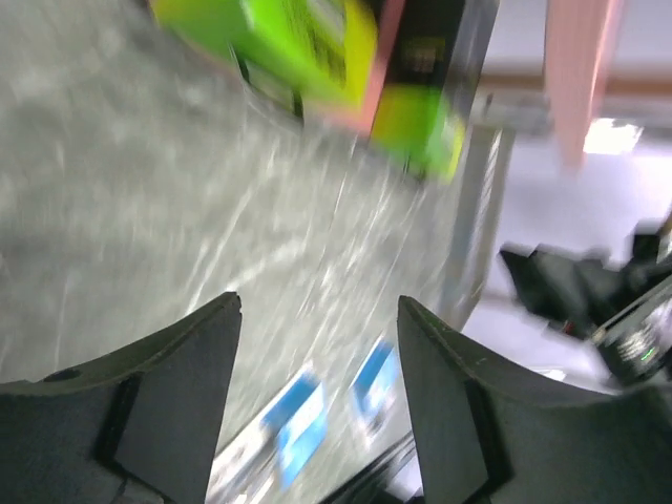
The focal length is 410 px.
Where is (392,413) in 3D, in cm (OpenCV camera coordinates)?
(10.2, 28.1, 72.6)

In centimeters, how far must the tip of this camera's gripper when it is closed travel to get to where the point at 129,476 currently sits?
8.6

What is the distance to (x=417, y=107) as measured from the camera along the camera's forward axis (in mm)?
331

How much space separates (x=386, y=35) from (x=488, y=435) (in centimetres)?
34.0

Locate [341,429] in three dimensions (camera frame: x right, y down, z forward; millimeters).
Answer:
(10, 231, 540)

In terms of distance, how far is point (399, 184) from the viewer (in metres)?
0.515

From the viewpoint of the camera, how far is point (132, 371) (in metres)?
0.078

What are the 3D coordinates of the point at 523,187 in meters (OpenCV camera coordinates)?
(0.426, -0.151, 0.921)

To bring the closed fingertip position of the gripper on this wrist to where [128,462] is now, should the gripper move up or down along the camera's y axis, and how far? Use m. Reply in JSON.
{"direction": "down", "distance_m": 0.018}

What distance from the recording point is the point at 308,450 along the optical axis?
41.6 centimetres

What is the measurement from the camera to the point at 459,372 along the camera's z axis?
80mm

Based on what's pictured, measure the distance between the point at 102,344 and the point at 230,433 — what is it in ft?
0.517

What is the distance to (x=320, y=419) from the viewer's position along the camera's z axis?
16.75 inches

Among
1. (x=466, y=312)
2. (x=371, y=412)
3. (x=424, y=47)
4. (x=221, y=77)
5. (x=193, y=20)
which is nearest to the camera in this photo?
(x=193, y=20)

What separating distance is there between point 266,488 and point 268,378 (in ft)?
0.431

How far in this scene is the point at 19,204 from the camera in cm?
17.2

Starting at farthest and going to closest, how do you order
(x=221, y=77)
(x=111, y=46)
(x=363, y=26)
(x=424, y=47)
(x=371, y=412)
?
(x=371, y=412), (x=424, y=47), (x=221, y=77), (x=363, y=26), (x=111, y=46)

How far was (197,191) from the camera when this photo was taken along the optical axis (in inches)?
9.85

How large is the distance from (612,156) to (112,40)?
95.6 cm

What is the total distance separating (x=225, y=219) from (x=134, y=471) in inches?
8.47

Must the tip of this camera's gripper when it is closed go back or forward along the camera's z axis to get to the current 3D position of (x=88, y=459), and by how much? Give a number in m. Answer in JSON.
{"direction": "back", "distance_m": 0.089}

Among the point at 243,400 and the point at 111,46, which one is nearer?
the point at 111,46

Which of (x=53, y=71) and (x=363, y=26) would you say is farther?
(x=363, y=26)

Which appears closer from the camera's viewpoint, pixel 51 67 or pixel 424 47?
pixel 51 67

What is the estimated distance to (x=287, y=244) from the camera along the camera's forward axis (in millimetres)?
342

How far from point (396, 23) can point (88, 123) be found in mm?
260

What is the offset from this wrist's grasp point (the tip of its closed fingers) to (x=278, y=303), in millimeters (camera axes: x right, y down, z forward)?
(-42, 24, 202)
